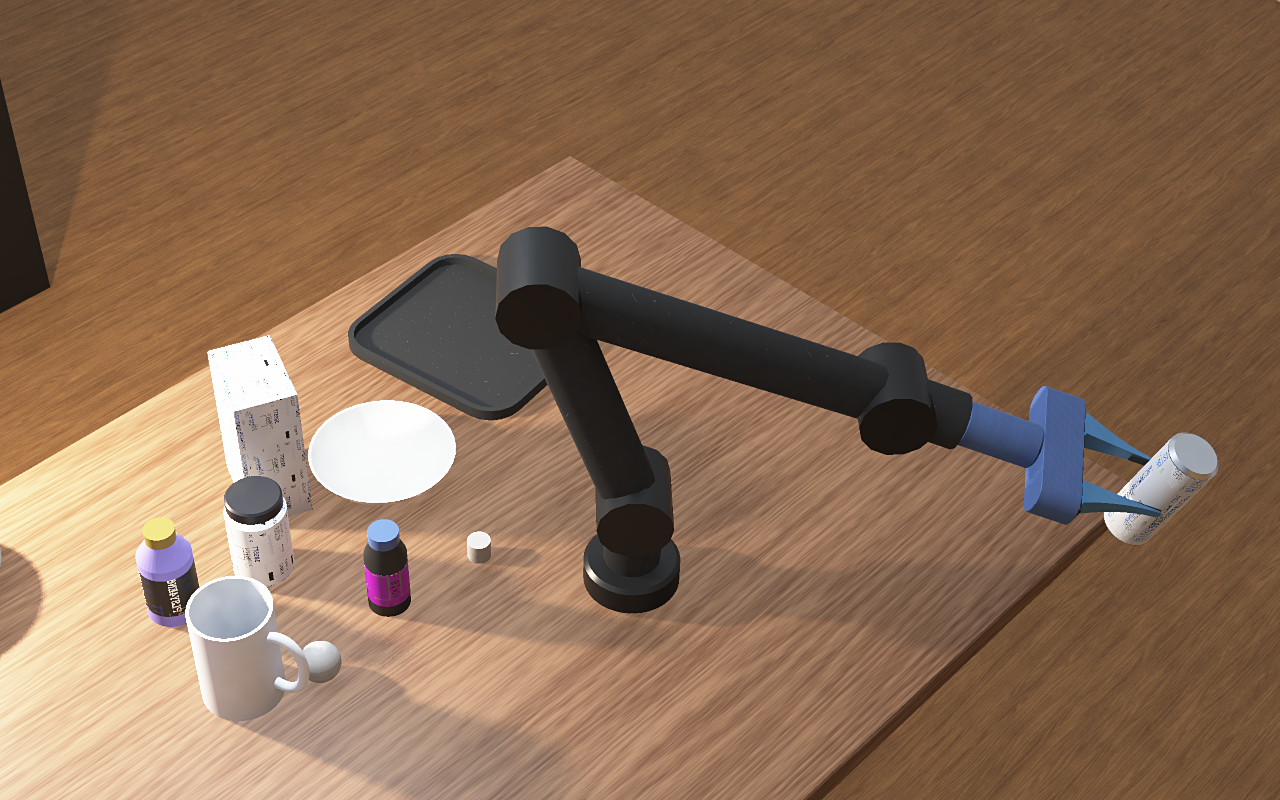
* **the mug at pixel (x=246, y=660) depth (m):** 1.69
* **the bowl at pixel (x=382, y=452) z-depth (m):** 2.00
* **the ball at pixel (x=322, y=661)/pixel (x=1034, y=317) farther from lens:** pixel (x=1034, y=317)
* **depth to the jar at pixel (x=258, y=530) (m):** 1.80
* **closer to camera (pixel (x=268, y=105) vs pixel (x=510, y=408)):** pixel (x=510, y=408)
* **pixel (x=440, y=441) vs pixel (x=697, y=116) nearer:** pixel (x=440, y=441)
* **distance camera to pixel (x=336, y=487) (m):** 1.95
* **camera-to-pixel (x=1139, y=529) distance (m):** 1.84
